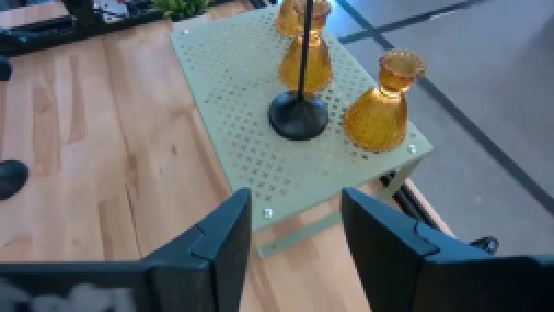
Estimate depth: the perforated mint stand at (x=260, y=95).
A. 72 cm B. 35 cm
B.
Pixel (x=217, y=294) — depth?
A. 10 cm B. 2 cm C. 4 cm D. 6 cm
D.
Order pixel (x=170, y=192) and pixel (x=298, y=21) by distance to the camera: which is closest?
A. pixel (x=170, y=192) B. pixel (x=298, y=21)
B.
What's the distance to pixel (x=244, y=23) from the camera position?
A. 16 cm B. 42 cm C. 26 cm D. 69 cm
B.
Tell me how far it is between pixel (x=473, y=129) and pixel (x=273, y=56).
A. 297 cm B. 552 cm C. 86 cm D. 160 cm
D.
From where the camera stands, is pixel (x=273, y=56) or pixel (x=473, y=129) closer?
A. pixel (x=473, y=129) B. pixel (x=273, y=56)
B.
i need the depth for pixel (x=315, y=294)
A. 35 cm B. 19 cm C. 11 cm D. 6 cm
A.
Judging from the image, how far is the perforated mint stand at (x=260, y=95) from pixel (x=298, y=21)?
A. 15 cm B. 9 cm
B.
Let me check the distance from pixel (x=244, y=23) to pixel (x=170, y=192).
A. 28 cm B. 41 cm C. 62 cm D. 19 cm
A.
